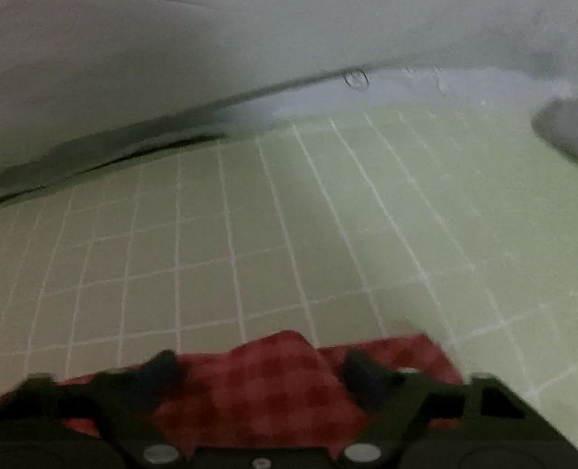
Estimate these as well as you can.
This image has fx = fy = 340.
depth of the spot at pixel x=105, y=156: 306mm
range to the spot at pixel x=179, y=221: 250mm
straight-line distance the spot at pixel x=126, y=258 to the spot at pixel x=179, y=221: 49mm
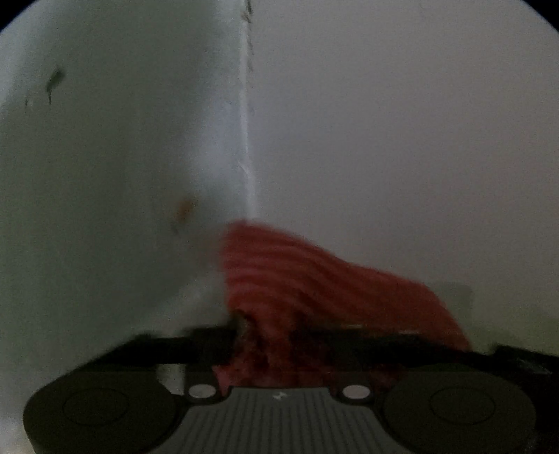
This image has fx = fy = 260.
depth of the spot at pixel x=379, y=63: 193mm
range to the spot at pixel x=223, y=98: 282mm
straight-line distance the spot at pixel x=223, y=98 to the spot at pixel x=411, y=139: 222mm
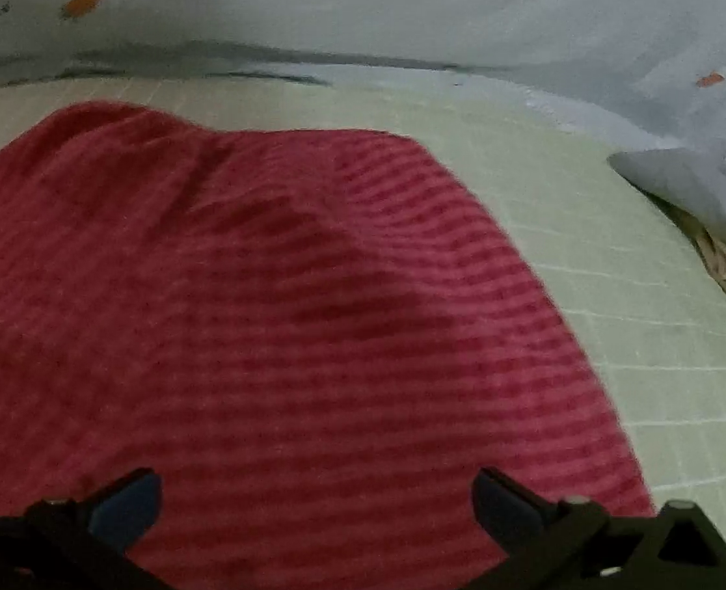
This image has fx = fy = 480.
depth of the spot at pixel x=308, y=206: 294mm
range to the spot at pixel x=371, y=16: 474mm
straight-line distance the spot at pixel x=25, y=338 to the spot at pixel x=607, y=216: 508mm
